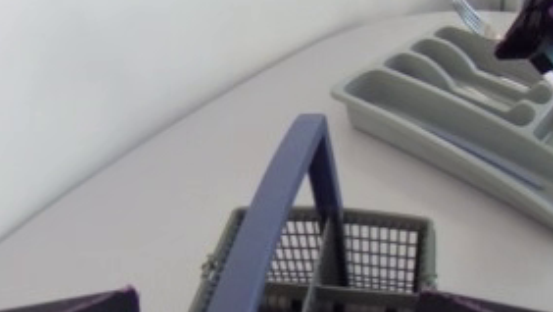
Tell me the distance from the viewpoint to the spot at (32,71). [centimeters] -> approximately 52.6 cm
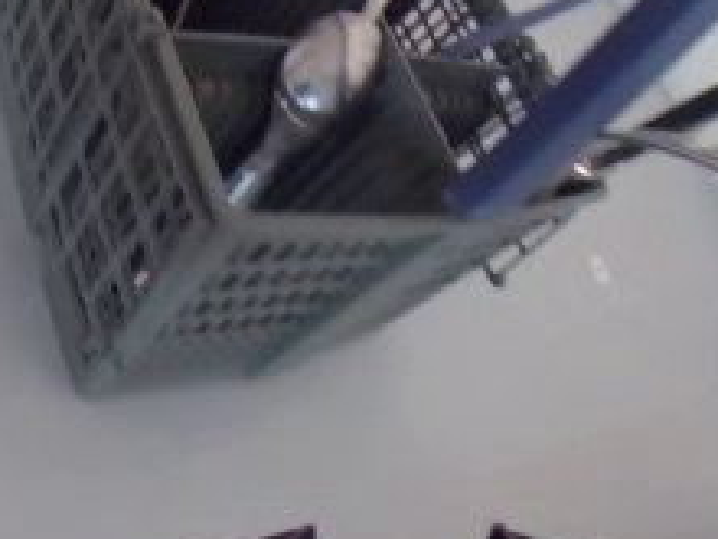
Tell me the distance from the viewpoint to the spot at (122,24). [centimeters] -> approximately 17.5 cm
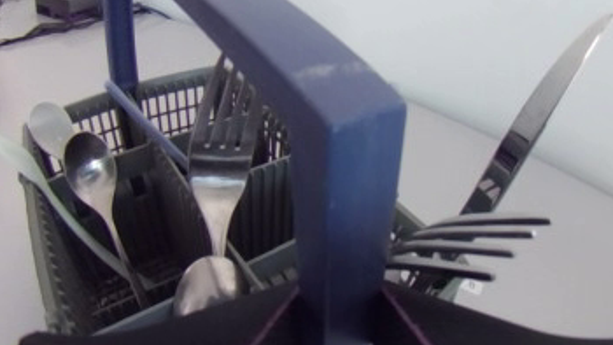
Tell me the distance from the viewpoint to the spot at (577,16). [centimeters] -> approximately 36.8 cm
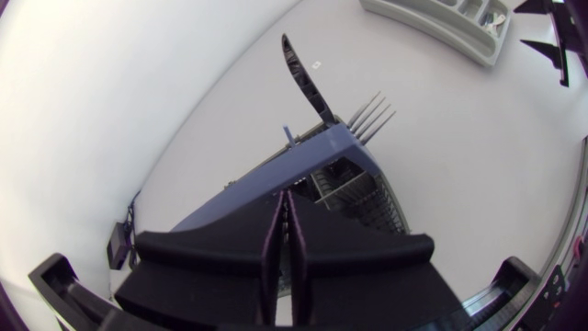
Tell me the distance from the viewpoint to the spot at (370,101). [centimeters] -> approximately 32.7 cm
